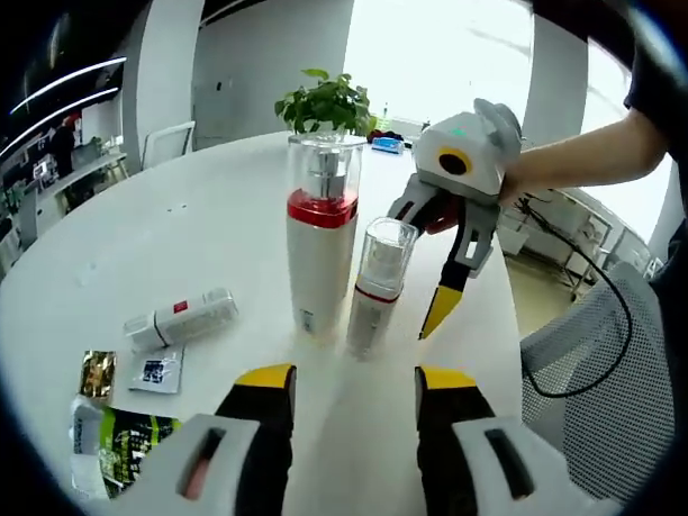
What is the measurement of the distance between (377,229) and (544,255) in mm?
2632

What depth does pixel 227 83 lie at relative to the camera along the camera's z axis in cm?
215.1

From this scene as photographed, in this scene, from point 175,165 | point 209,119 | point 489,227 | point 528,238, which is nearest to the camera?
point 489,227

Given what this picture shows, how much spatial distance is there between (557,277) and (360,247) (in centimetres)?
256.2

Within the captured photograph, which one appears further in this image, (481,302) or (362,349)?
(481,302)

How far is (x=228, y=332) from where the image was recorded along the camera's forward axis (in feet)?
0.648

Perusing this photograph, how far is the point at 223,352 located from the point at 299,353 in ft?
0.230

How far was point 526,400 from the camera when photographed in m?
0.159

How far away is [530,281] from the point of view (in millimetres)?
1603

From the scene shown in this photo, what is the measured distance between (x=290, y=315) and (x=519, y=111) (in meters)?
2.451

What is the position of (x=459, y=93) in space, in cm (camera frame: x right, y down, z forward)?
(103.0, -150.6, 158.8)

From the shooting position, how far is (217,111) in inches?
95.29

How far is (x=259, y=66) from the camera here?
1980mm

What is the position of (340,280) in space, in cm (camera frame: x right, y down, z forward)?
(-0.3, 1.5, 16.3)

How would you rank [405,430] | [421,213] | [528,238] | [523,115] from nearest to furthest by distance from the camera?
1. [405,430]
2. [421,213]
3. [523,115]
4. [528,238]

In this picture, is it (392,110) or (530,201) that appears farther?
(392,110)

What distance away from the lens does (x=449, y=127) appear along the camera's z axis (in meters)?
0.145

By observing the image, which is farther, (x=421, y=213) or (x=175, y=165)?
(x=175, y=165)

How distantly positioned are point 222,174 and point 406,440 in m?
0.680

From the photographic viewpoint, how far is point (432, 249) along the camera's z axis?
350 millimetres

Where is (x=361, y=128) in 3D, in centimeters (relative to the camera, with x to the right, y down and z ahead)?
(6.0, -47.6, 78.1)

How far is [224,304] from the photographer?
19.2 centimetres

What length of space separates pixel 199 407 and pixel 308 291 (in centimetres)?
13.4
